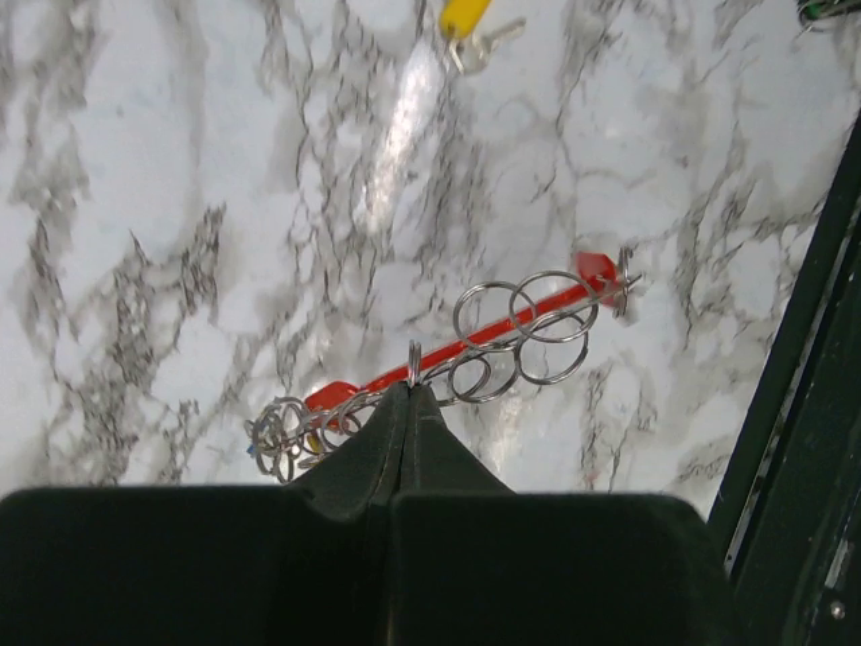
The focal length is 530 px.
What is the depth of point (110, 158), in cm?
31.5
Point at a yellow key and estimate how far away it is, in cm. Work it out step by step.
Location: (452, 20)
Endpoints: (440, 20), (479, 20)
Size in pixels = 479 - 440 = 39 px
Actual size ≈ 2.5 cm
Distance = focal length × actual size / size in pixels = 530 × 2.5 / 39 = 34.0 cm
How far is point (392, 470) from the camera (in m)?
0.09
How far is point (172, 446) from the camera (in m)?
0.33
